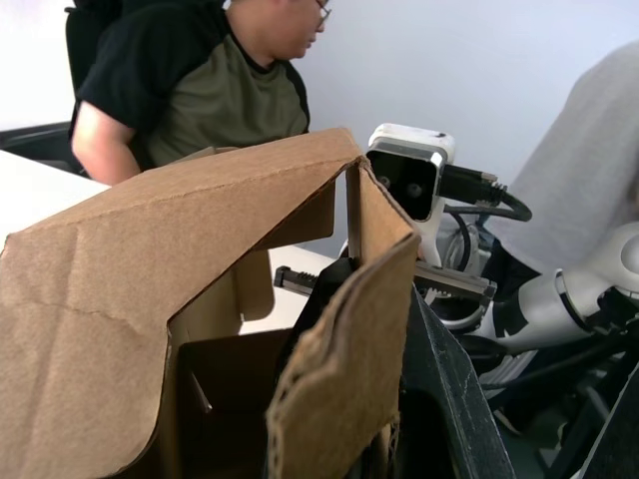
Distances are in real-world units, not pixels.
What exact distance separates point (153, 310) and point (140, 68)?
0.811 meters

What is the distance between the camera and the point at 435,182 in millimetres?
204

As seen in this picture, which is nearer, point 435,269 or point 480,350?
point 435,269

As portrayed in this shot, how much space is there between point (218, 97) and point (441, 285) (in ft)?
2.450

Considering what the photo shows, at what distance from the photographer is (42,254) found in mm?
69

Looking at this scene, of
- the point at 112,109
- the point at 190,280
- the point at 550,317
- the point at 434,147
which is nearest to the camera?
the point at 190,280

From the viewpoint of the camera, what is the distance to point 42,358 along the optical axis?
0.060 metres

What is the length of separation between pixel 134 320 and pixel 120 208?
0.021 metres

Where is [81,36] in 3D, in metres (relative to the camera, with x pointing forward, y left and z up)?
(0.872, 0.537, 0.455)

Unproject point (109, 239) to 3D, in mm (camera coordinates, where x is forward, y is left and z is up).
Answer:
(67, 36, 0)

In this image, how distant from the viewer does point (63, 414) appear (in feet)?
0.186

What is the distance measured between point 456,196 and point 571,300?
211 mm

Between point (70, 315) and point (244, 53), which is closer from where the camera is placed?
point (70, 315)

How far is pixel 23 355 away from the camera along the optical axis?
6.1cm

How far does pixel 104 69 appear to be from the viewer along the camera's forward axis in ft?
2.392

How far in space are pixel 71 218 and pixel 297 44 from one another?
2.940 ft

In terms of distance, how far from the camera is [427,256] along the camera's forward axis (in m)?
0.218

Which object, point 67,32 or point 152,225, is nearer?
point 152,225

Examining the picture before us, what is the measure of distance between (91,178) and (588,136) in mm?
1081

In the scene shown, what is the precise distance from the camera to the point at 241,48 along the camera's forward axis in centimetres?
84.4

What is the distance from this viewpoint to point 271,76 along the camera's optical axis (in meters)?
0.892

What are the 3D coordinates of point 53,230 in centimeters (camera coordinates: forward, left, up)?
(7.2, 4.9, 0.2)

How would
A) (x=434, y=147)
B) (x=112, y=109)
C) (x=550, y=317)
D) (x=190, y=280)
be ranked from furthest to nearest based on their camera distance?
(x=112, y=109) > (x=550, y=317) > (x=434, y=147) > (x=190, y=280)
